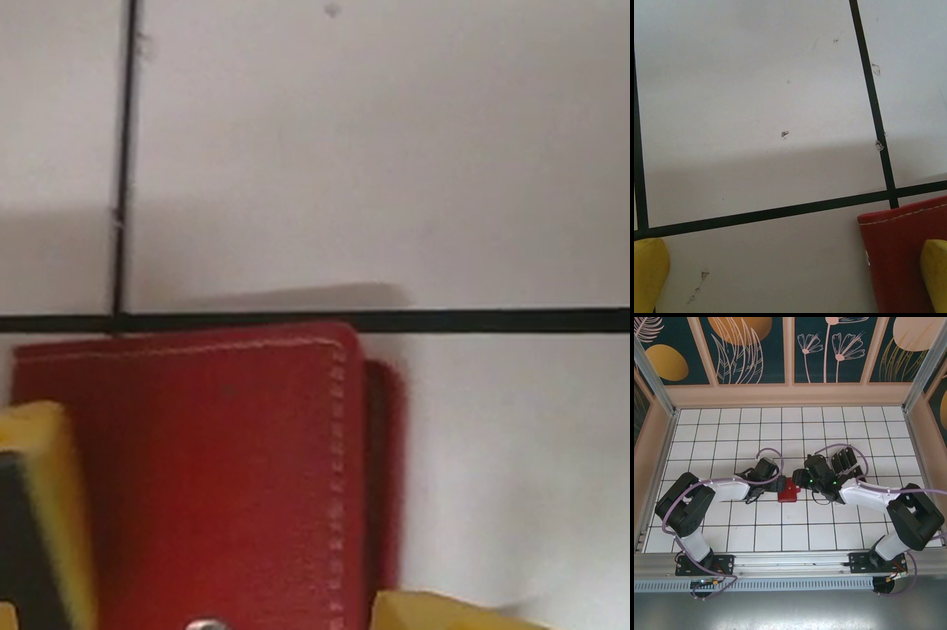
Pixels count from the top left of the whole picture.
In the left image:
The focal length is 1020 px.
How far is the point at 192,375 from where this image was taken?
17.2cm

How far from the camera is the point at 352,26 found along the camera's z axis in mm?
184

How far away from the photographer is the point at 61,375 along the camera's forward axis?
0.183 metres

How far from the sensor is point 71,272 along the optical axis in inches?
8.02

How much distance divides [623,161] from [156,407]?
0.084m

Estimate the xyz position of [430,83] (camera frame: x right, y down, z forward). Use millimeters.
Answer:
(19, -39, 177)

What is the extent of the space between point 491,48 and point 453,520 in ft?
0.253

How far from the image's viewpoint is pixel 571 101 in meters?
0.167

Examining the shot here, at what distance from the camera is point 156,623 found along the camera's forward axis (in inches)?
6.67

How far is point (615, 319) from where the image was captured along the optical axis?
16.1cm

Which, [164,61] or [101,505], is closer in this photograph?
[101,505]

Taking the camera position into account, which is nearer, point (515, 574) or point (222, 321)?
point (515, 574)

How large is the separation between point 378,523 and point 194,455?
0.104ft

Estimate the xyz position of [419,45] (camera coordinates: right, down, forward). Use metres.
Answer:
(0.018, -0.046, 0.178)

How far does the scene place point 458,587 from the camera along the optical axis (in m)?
0.166

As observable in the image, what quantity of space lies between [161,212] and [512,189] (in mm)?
67

